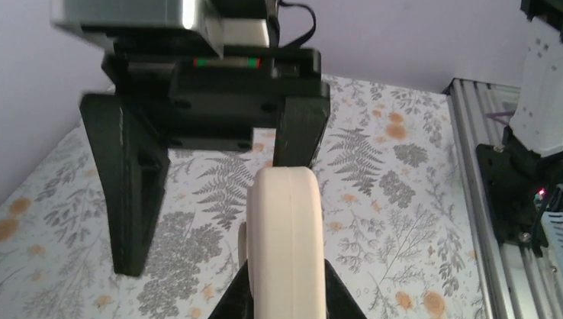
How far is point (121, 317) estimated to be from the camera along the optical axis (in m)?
0.400

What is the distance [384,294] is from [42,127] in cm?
59.4

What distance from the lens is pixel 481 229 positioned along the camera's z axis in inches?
19.83

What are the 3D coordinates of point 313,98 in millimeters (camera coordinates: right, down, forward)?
(14, -27, 145)

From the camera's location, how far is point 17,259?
1.440ft

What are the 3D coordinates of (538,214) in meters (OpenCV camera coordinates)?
(0.384, 0.083, 0.492)

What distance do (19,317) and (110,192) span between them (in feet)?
1.270

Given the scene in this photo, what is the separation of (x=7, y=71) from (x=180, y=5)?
1.732ft

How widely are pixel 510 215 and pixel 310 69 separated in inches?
19.62

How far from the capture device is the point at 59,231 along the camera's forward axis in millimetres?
468

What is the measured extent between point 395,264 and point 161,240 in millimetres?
332

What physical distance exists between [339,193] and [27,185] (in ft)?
1.631

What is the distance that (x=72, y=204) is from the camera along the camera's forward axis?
49.7 cm

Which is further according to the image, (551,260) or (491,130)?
(491,130)

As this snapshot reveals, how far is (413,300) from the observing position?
431 mm

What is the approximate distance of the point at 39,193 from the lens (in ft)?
1.663

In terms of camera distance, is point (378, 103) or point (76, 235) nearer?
point (76, 235)

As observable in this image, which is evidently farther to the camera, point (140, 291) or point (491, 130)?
point (491, 130)

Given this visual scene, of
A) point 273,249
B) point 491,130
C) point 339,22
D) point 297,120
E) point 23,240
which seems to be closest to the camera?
point 273,249

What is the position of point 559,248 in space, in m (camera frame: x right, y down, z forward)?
(0.410, 0.131, 0.486)

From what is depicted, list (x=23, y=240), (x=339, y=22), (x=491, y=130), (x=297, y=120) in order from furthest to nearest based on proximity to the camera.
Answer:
1. (x=339, y=22)
2. (x=491, y=130)
3. (x=23, y=240)
4. (x=297, y=120)

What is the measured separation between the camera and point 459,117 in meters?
0.670

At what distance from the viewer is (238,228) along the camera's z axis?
1.546ft
